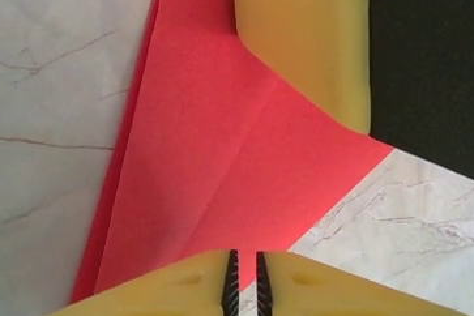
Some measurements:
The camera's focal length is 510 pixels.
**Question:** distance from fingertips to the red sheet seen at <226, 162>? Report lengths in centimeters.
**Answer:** Around 2.9 centimeters, I'd say.

